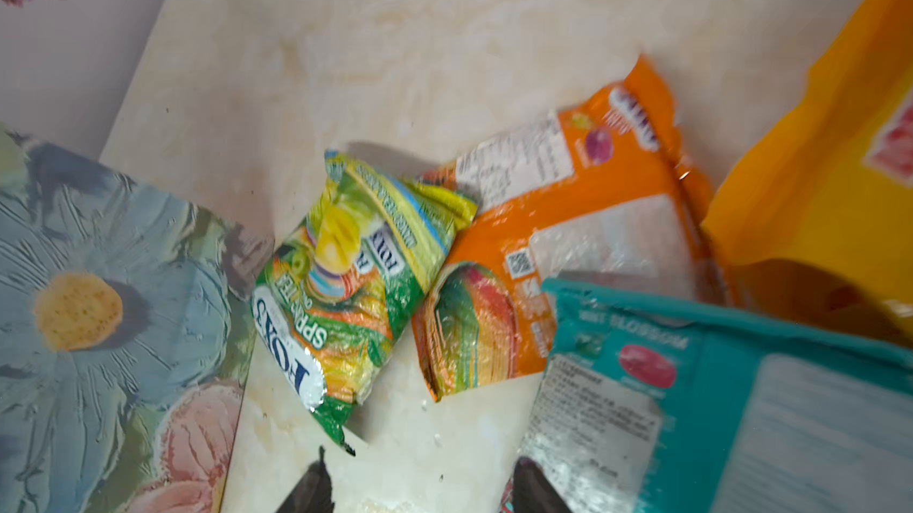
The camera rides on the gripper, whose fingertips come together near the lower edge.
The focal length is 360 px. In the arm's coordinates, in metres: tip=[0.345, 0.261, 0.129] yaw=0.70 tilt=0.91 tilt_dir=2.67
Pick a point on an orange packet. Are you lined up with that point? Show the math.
Orange packet: at (590, 191)
Going straight down, the gripper lands at: (509, 446)
Error right in the picture ≈ 0.056 m
Error up in the picture ≈ 0.103 m
Picture right, in the arm's axes = (cos(yaw), sin(yaw)) = (cos(0.70), sin(0.70)) = (0.765, 0.644)
Picture up, in the arm's axes = (-sin(yaw), cos(yaw)) = (-0.644, 0.765)
Move = error right × picture right + error up × picture up = 0.056 × (0.765, 0.644) + 0.103 × (-0.644, 0.765) = (-0.023, 0.115) m
Target = tip + move = (0.345, 0.261) + (-0.023, 0.115) = (0.322, 0.376) m
Length of the move = √((-0.023)² + 0.115²) = 0.117 m
Lined up (within 0.02 m)? 0.117 ≥ 0.02, so no
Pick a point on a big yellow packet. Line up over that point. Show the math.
Big yellow packet: at (827, 220)
Going straight down, the gripper lands at: (509, 446)
Error right in the picture ≈ 0.116 m
Error up in the picture ≈ 0.065 m
Picture right, in the arm's axes = (cos(yaw), sin(yaw)) = (cos(0.70), sin(0.70)) = (0.765, 0.644)
Picture up, in the arm's axes = (-sin(yaw), cos(yaw)) = (-0.644, 0.765)
Move = error right × picture right + error up × picture up = 0.116 × (0.765, 0.644) + 0.065 × (-0.644, 0.765) = (0.047, 0.124) m
Target = tip + move = (0.345, 0.261) + (0.047, 0.124) = (0.392, 0.385) m
Length of the move = √(0.047² + 0.124²) = 0.133 m
Already lined up (within 0.02 m)? 0.133 ≥ 0.02, so no
